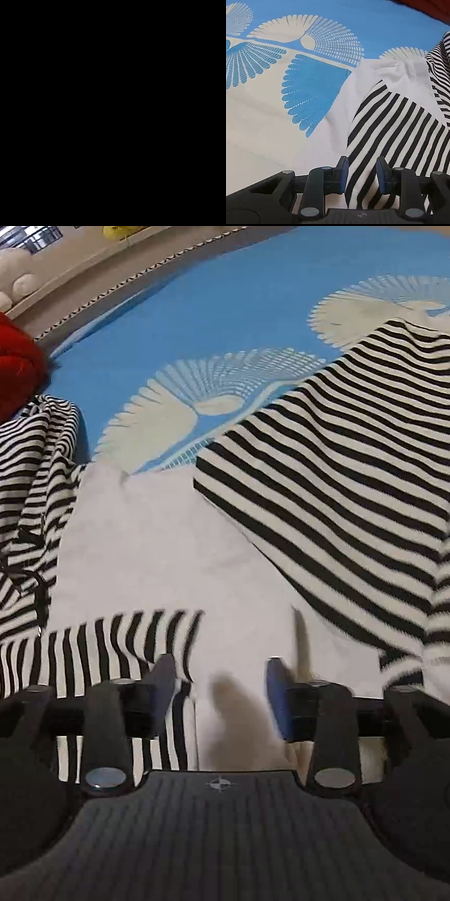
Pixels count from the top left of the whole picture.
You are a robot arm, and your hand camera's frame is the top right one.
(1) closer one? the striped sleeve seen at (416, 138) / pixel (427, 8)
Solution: striped sleeve seen at (416, 138)
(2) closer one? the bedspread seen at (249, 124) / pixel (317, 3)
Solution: bedspread seen at (249, 124)
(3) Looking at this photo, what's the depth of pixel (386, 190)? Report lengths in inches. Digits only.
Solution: 3.8
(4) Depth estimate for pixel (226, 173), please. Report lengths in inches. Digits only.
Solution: 7.9
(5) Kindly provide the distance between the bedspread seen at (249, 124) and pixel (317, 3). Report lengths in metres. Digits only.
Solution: 0.414
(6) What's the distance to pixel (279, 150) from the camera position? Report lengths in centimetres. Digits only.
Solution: 23.0
